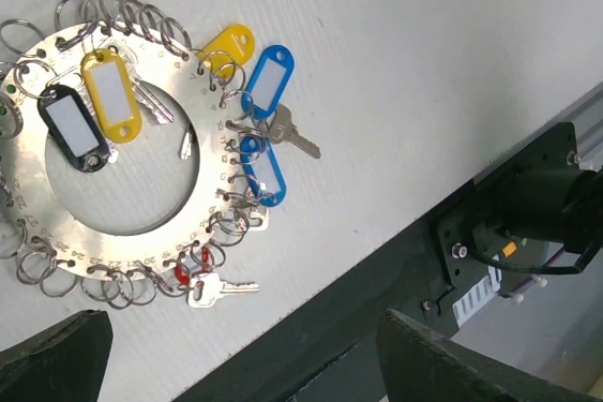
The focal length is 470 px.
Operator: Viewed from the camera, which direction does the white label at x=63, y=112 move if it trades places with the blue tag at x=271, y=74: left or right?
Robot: right
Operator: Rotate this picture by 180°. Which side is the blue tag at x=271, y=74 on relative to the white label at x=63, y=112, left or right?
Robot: left
